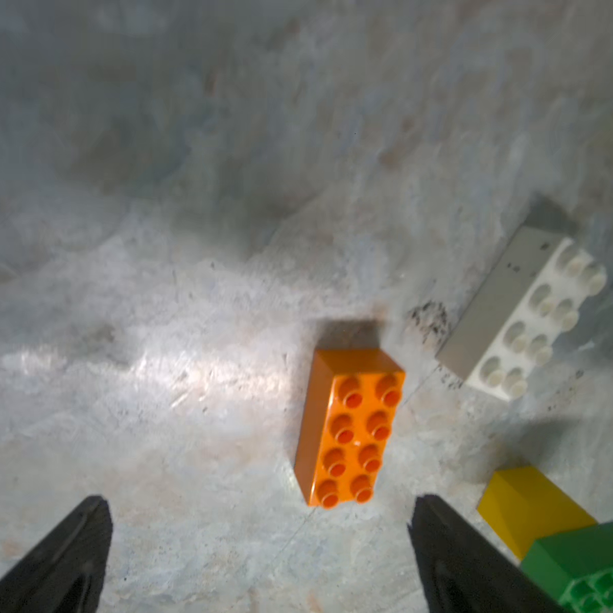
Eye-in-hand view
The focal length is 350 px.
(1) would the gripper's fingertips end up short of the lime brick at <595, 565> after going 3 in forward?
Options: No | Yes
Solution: No
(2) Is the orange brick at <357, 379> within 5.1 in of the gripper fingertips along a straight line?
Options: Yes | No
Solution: Yes
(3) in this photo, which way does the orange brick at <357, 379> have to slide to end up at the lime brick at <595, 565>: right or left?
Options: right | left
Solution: right
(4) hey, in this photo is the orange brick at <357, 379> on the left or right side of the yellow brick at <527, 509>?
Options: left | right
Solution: left
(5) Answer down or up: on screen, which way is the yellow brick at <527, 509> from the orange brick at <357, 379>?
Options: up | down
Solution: down
